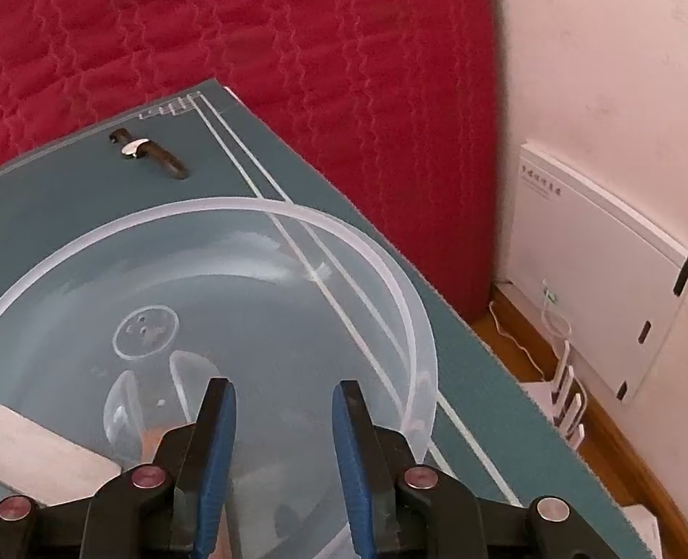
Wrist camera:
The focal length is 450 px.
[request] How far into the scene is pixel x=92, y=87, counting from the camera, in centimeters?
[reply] 49.0
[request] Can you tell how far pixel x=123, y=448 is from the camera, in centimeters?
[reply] 16.4
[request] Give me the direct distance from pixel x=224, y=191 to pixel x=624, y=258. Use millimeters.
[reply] 634
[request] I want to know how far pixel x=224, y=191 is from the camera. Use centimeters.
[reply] 32.1
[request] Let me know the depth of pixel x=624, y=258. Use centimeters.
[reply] 63.2
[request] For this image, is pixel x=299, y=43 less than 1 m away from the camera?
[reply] Yes
